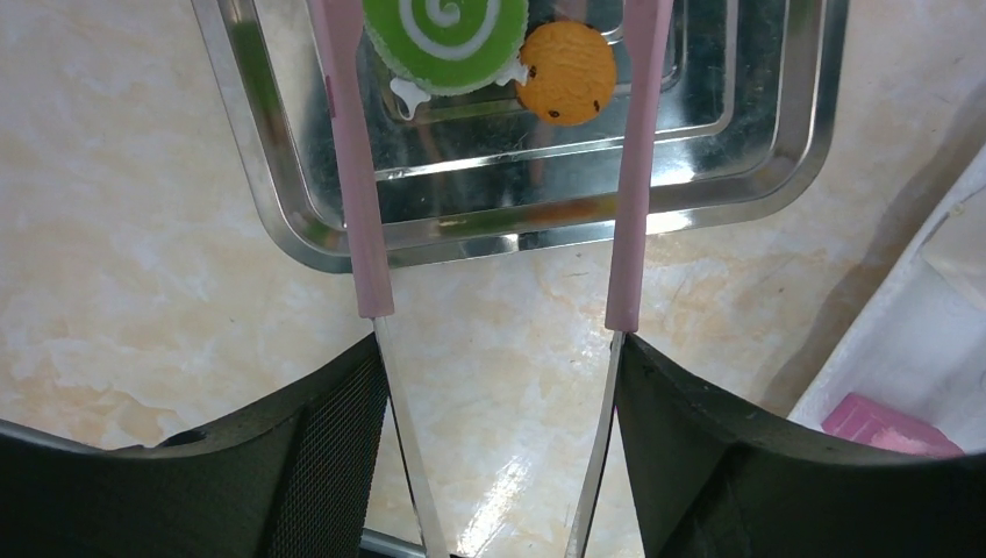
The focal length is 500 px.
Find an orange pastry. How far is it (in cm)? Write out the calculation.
Location: (566, 52)
Edge pixels: (528, 73), (615, 73)
Size in the image = 615 - 528 = 87 px
Real size: about 3.7 cm
Depth = focal length * real size / size in the image = 500 * 3.7 / 87 = 21.3 cm
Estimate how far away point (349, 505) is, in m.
0.107
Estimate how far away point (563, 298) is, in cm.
25.9
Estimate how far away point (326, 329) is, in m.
0.260
